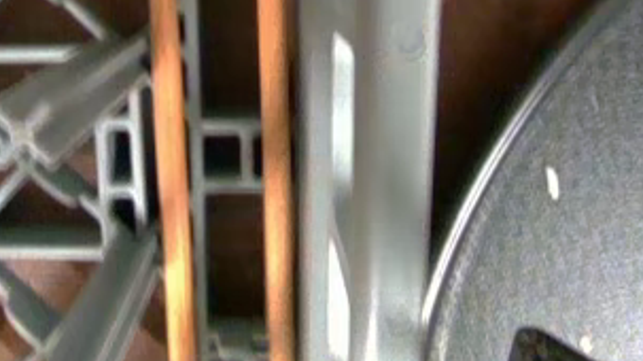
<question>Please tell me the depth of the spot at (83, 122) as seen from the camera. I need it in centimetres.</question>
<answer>About 12 cm.</answer>
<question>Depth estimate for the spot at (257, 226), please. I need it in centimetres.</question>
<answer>About 19 cm.</answer>
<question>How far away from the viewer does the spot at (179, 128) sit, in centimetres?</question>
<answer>About 17 cm.</answer>
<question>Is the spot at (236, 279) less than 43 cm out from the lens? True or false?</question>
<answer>True.</answer>
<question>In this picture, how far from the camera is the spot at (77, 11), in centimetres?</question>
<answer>About 17 cm.</answer>
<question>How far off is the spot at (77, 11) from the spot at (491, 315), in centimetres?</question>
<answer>About 14 cm.</answer>
